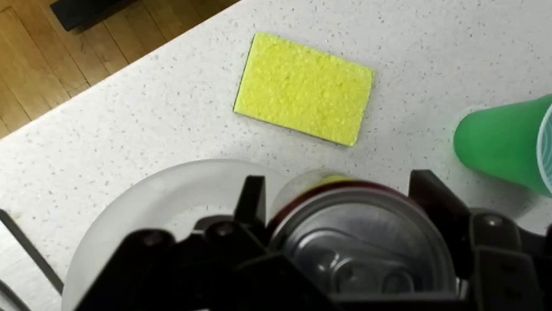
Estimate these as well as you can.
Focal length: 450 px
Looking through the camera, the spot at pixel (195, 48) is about 0.37 m away.
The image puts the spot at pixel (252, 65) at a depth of 0.37 m.
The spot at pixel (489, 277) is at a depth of 0.10 m.
